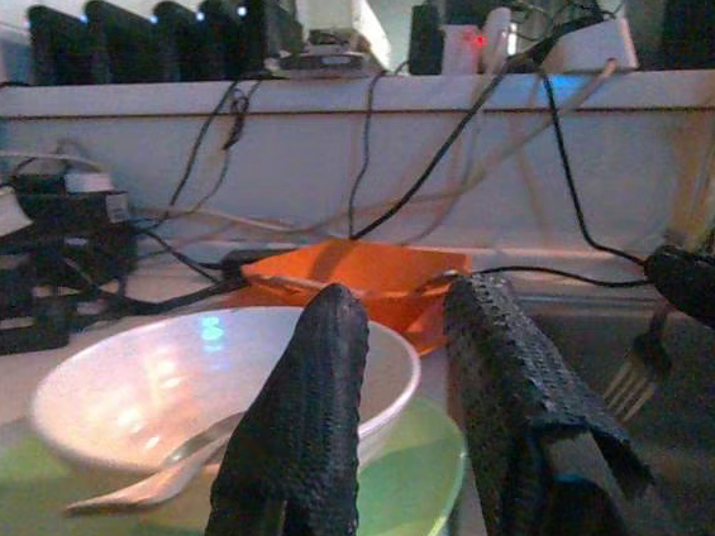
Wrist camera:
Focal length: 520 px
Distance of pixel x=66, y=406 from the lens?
~212 mm.

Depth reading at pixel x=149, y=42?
~702 mm.

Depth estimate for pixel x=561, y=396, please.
~64 mm.

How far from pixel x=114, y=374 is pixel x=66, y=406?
~40 mm.

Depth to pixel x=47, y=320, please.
~444 mm.

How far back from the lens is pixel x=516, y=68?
~560 mm.

